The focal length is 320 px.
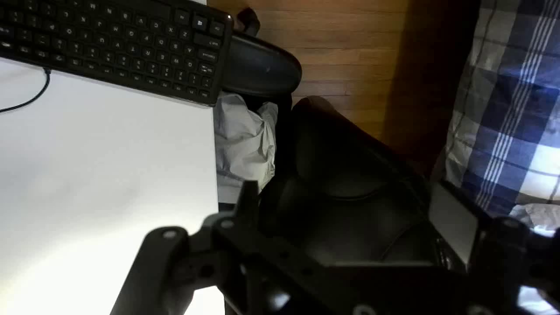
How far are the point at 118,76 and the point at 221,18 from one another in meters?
0.164

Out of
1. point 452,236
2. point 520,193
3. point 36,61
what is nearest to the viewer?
point 452,236

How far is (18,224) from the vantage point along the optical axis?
54.0 centimetres

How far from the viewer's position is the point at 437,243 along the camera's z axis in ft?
1.545

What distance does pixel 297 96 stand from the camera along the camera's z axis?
133.3 centimetres

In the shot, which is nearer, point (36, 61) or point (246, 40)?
point (36, 61)

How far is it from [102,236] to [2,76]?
0.985 ft

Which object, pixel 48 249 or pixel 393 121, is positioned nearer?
pixel 48 249

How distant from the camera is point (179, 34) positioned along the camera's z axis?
442 mm

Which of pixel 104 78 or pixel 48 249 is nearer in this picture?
pixel 104 78

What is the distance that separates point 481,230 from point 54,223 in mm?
642

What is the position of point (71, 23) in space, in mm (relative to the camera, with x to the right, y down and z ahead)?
(-271, -173, 412)

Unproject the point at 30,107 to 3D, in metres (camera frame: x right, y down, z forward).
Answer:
(-0.360, -0.073, 0.460)

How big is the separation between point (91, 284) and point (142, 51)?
18.81 inches

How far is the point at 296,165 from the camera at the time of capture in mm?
759

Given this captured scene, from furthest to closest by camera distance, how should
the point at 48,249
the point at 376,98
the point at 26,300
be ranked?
the point at 376,98 → the point at 26,300 → the point at 48,249

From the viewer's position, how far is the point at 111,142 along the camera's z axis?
1.663ft

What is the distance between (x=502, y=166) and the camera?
965 millimetres

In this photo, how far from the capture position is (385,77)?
1370 millimetres

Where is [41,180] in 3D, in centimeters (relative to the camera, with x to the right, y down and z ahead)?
(-38.5, 3.6, 51.3)

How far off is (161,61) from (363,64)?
1.038 meters

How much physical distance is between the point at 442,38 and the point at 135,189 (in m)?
1.326

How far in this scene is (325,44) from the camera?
1256mm
